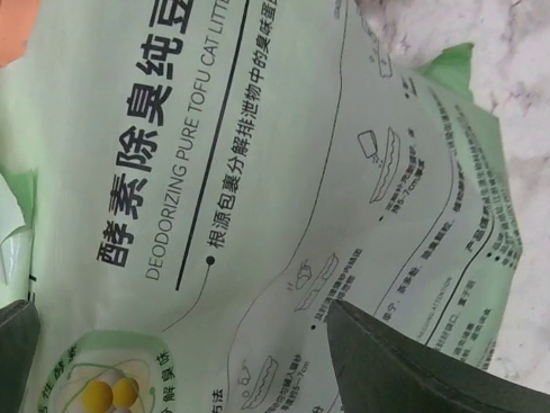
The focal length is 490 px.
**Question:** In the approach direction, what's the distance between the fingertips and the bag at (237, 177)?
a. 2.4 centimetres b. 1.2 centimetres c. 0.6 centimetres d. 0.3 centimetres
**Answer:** a.

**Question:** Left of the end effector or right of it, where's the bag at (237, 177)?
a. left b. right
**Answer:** b.

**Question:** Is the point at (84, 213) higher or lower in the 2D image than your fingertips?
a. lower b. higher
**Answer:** b.

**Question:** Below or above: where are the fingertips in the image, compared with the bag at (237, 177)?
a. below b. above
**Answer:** a.

